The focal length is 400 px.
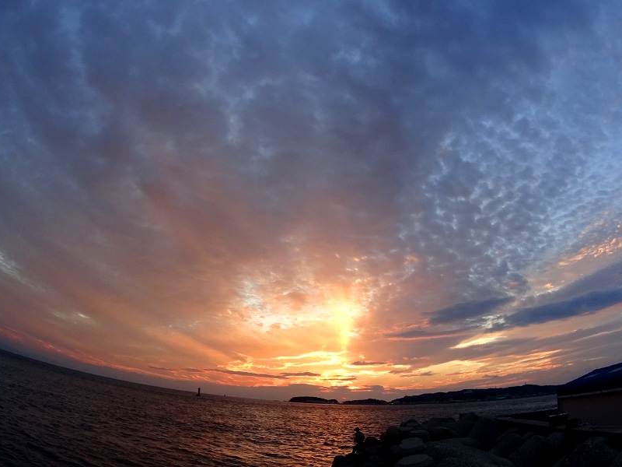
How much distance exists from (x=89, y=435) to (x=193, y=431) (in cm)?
1561

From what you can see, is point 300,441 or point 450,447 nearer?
point 450,447

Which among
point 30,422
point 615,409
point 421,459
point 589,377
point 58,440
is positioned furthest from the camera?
point 30,422

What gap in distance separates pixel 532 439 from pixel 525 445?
39 centimetres

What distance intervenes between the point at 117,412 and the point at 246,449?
90.8 feet

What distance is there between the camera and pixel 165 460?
2842cm

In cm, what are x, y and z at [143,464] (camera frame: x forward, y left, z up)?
(2654, 1026, -1446)

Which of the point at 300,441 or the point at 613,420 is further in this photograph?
the point at 300,441

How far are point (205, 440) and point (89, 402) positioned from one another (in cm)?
3382

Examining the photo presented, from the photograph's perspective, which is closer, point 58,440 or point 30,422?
point 58,440

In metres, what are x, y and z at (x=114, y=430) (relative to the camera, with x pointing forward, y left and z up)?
(38.51, 17.34, -17.78)

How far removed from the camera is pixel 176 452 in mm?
31844

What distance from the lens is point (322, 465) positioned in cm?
3054

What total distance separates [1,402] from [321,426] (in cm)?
4383

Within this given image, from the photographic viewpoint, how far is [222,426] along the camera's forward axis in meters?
56.7

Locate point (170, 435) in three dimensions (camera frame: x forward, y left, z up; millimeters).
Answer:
(41332, 13442, -19857)

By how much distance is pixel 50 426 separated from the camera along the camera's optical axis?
35.2 meters

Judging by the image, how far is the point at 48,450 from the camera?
26.7 metres

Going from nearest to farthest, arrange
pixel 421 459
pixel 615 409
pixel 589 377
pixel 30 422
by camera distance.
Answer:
1. pixel 421 459
2. pixel 615 409
3. pixel 589 377
4. pixel 30 422

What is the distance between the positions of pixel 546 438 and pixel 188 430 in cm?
4300

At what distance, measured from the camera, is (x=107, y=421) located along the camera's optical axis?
44805 millimetres

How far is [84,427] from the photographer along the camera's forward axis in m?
37.6

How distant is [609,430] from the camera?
1302cm
